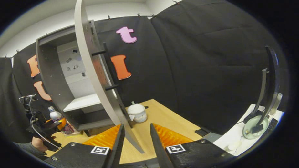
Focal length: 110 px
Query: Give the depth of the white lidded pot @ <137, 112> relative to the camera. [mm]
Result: Maybe 831 mm.
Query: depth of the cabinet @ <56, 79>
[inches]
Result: Estimated at 20.1 in.
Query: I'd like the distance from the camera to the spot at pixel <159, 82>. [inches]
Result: 53.6 in.
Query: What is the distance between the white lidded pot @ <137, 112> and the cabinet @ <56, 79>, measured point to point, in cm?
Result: Somewhere around 71.7 cm.
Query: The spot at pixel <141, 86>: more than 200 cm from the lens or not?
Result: Nope
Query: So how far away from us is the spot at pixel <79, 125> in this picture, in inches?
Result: Close to 23.5 in.
